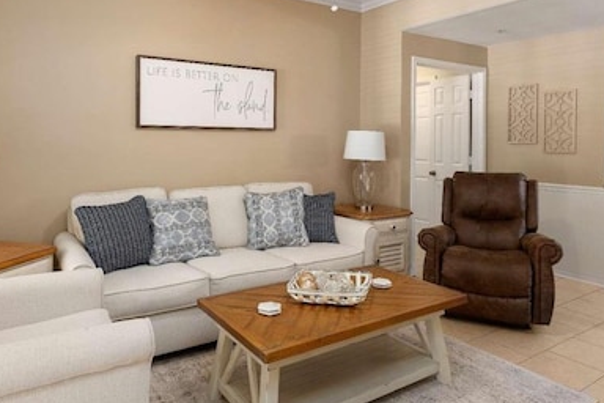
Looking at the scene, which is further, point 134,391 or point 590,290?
point 590,290

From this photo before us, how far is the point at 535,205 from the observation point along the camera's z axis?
357 cm

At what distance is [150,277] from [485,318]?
2.20m

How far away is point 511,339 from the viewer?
10.2 feet

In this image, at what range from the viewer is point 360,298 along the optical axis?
225 centimetres

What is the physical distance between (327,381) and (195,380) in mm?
735

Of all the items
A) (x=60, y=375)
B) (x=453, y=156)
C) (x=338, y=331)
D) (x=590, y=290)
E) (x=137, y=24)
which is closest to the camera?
(x=60, y=375)

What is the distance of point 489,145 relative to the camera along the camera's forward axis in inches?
204

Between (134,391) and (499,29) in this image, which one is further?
(499,29)

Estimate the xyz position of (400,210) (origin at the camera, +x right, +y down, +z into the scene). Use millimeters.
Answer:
(865, 78, 4257)

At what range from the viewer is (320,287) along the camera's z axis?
7.91ft

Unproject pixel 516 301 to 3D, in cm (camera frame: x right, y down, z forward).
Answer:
(139, 65, 315)

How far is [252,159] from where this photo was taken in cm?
407

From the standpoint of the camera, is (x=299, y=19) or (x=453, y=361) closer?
(x=453, y=361)

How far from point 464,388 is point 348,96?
116 inches

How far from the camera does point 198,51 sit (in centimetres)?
371

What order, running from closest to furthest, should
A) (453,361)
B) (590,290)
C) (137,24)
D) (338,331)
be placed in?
(338,331) → (453,361) → (137,24) → (590,290)

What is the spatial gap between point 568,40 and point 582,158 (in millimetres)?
1104

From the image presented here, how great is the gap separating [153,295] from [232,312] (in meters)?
0.67

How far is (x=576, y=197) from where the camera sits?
4447 millimetres

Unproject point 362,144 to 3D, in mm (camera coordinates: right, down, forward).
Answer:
(509, -484, 4069)

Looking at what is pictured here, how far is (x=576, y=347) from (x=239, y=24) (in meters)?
3.34

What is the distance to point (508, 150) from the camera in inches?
199
